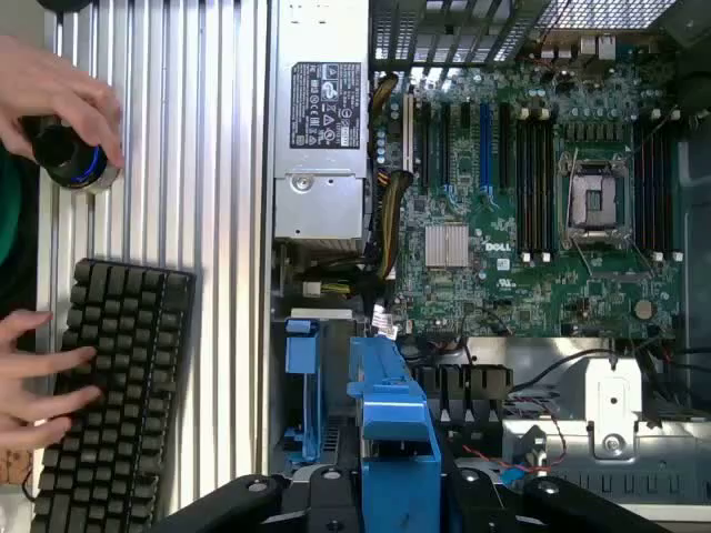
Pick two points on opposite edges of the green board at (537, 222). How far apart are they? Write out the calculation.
True size ≈ 28.1 cm
Edges: (537, 69), (537, 337)
Apparent size = 337 - 69 = 268 px
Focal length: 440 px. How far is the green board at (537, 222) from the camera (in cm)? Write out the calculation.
Distance from the camera = focal length × true size / apparent size = 440 × 28.1 / 268 = 46.1 cm
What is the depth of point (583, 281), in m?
0.449
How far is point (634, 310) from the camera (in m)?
0.445
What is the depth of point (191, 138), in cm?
48.2
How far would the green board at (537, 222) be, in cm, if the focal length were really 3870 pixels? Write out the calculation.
Distance from the camera = focal length × true size / apparent size = 3870 × 28.1 / 268 = 405.8 cm
